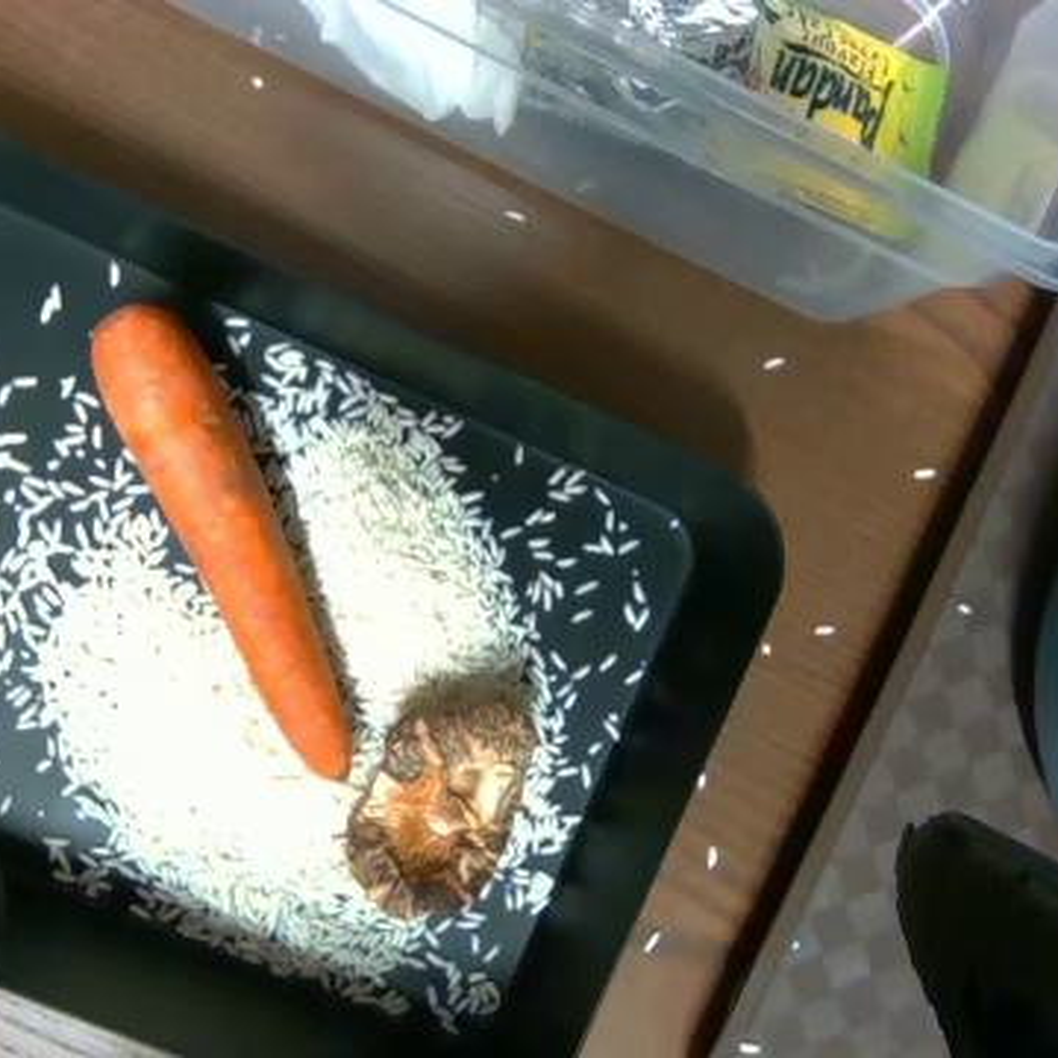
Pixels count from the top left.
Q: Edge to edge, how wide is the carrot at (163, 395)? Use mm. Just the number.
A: 23
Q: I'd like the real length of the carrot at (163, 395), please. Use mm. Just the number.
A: 134
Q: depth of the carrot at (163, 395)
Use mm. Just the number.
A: 240
